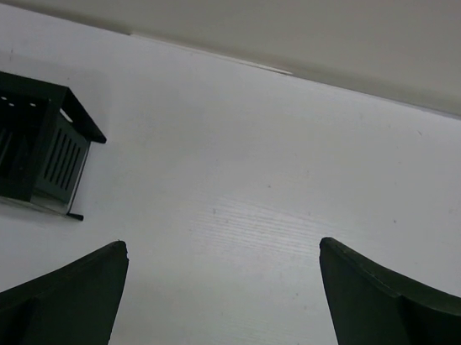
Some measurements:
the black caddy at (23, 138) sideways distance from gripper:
left 23.7 cm
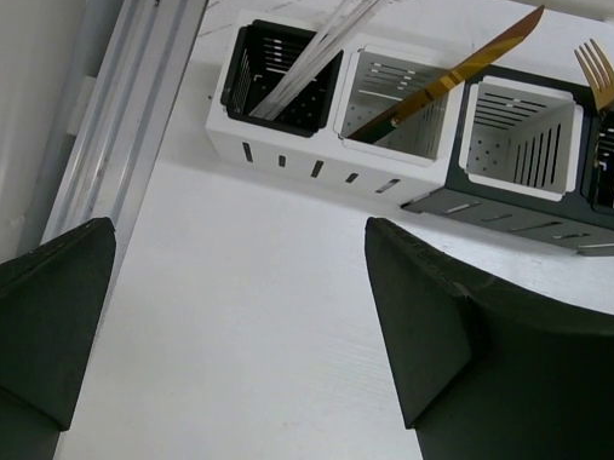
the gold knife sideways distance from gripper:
right 15.7 cm
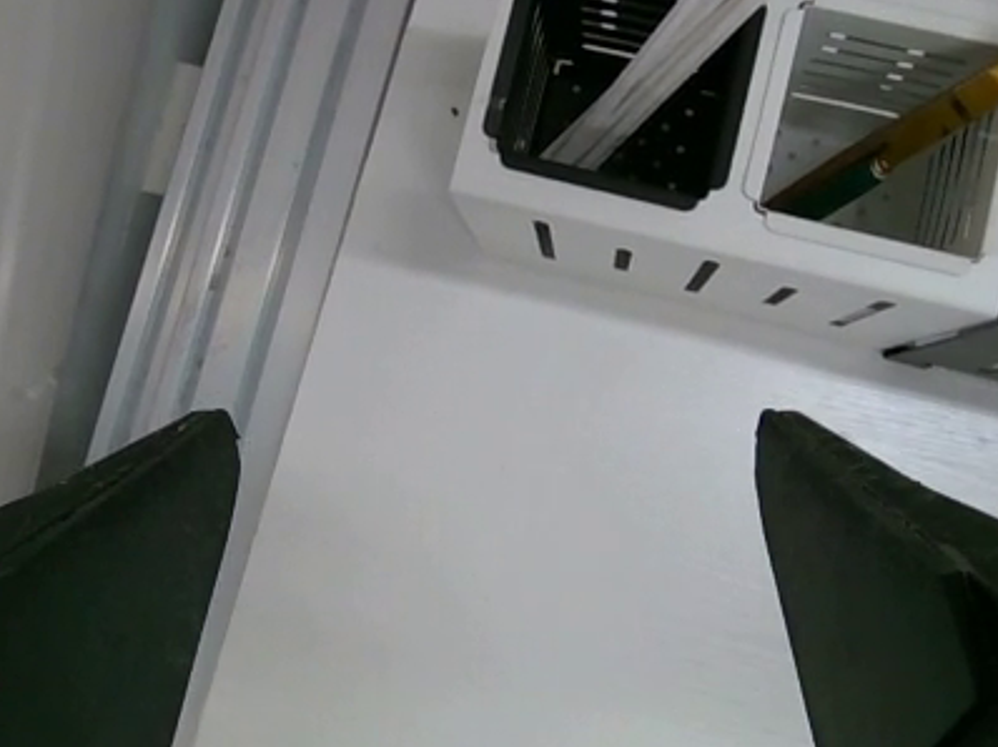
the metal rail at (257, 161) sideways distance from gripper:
left 13.0 cm
